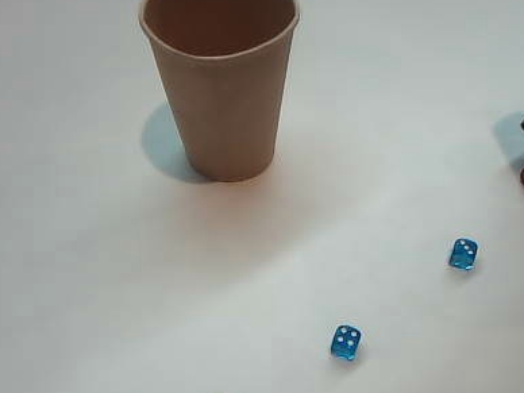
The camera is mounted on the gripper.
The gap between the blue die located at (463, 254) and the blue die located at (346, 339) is 68 mm.
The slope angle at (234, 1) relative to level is 77 deg.
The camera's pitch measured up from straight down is 41 deg.
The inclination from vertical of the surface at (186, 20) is 10 deg.
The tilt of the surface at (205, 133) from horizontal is 82 deg.
